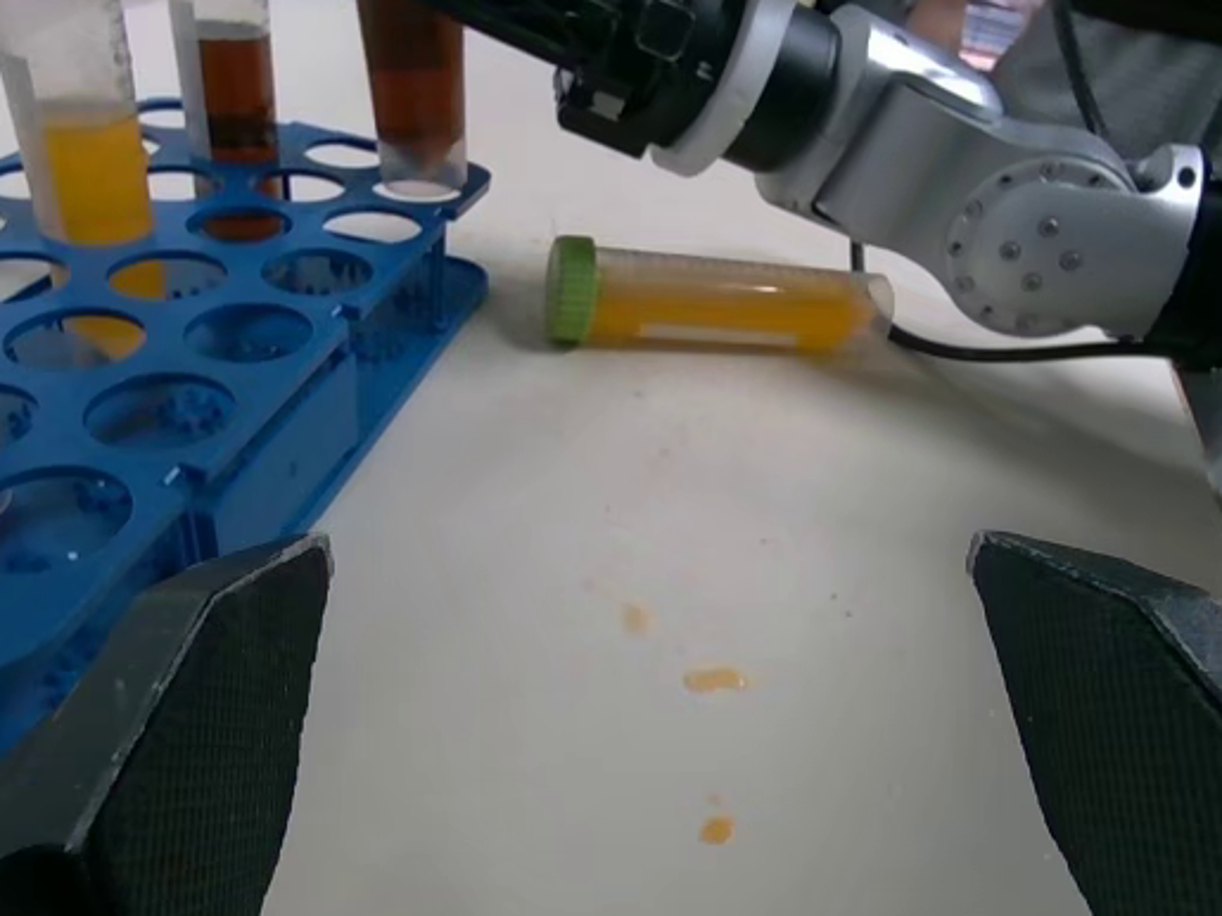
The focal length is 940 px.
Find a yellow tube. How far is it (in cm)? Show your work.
Position in the image: (720, 307)
Edge pixels: (546, 290), (889, 303)
Span in pixels = √((889 − 546)² + (303 − 290)²) = 343 px
Actual span ≈ 12.1 cm
Distance = focal length × actual span / span in pixels = 940 × 12.1 / 343 = 33.2 cm
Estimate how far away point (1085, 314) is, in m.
0.284
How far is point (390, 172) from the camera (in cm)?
28.7
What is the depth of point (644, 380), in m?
0.304
